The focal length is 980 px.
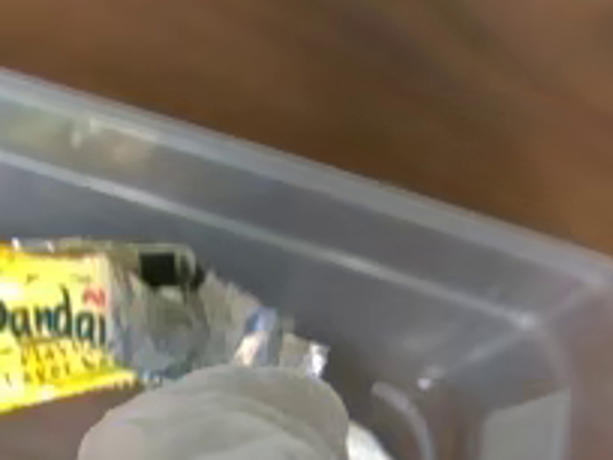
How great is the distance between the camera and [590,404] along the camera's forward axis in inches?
9.43

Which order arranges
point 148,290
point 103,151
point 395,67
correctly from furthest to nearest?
point 395,67 > point 148,290 > point 103,151

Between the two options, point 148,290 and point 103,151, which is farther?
point 148,290

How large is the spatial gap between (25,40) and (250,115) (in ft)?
0.261

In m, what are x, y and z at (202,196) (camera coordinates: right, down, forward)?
(-0.026, -0.008, 0.239)

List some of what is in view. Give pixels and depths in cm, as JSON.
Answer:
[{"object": "yellow-green snack wrapper", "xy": [52, 317], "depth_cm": 26.6}]

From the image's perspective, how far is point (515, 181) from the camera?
339 mm

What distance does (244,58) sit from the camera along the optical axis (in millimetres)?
334

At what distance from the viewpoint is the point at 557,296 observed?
0.786 ft

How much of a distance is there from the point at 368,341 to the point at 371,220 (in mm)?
64

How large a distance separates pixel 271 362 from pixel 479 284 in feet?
0.221

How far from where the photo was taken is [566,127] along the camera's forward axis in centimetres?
35.0

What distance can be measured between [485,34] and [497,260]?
14.7 centimetres

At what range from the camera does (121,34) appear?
328mm

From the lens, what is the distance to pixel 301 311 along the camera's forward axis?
28.7cm

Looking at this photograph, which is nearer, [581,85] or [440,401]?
[440,401]

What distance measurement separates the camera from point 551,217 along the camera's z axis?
337mm

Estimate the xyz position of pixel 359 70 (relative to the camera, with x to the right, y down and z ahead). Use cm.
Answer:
(1.7, -5.5, 34.1)
